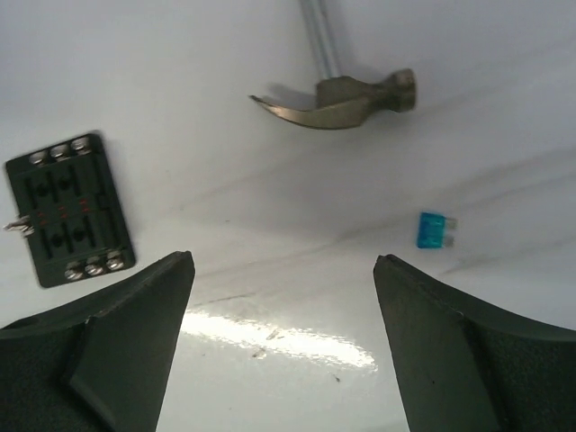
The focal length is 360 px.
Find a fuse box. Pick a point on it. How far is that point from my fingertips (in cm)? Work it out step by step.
Where the fingertips would meet: at (277, 261), depth ≈ 14.9 cm
Fuse box: at (70, 207), depth ≈ 19.9 cm
Forward = object depth − fingertip depth = 19.9 − 14.9 = 5.0 cm
Right of the fingertips ≈ -11.9 cm
Down from the fingertips ≈ -2.4 cm
Straight-line distance = √(forward² + right² + down²) = √(5.0² + (-11.9)² + (-2.4)²) = 13.1 cm
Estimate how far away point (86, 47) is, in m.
0.209
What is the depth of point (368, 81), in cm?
18.4
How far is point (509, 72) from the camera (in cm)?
17.4
